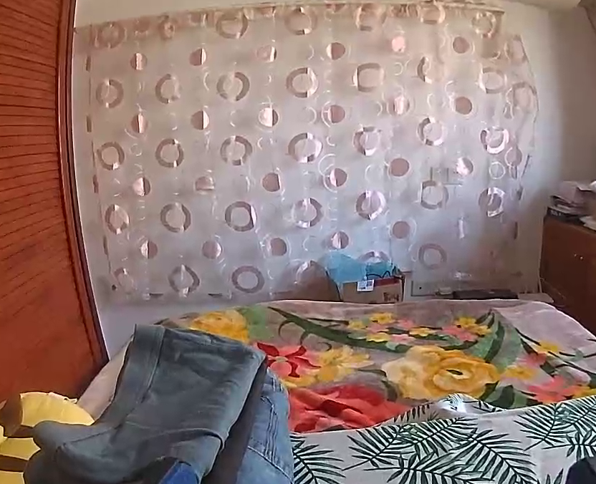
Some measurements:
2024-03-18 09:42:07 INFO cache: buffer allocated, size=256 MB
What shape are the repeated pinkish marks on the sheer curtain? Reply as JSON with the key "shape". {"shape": "circle"}
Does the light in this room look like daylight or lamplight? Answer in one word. Daylight
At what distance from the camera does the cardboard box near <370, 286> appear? About 193 cm from the camera.
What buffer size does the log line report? 256 MB
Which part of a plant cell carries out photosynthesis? The chloroplast
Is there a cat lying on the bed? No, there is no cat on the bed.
